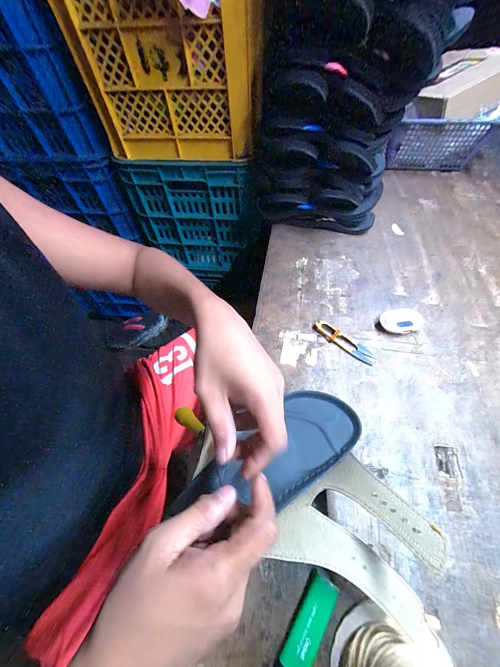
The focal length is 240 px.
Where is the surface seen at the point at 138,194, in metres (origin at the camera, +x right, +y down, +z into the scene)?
(-0.278, -0.347, 0.607)

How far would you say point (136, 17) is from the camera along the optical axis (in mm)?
362

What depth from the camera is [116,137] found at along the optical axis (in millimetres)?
502

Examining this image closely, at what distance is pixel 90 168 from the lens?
0.564 metres

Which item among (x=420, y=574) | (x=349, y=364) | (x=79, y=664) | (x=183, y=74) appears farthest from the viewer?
(x=183, y=74)

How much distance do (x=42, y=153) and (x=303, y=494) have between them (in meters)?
0.827

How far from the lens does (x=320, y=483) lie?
251mm

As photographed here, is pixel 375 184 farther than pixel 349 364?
Yes

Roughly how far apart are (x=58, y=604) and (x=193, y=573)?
11.04 inches

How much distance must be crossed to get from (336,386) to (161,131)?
589 millimetres

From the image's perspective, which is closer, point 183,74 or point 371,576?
point 371,576

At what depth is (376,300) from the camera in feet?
1.375

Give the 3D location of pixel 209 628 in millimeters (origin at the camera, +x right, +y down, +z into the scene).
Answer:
(-24, 172, 142)

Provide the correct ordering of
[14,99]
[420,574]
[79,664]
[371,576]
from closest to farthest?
[79,664] < [371,576] < [420,574] < [14,99]

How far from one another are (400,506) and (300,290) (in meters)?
0.329

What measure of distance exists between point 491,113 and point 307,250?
512 millimetres

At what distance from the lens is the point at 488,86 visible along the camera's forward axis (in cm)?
49.7

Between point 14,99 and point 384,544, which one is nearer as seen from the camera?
point 384,544

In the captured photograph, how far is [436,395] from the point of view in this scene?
0.328 metres

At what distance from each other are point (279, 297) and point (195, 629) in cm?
38.7

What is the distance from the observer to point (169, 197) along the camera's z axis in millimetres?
601

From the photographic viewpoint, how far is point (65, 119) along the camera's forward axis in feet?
1.618

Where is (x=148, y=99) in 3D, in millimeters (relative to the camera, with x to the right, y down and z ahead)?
(-188, -434, 451)
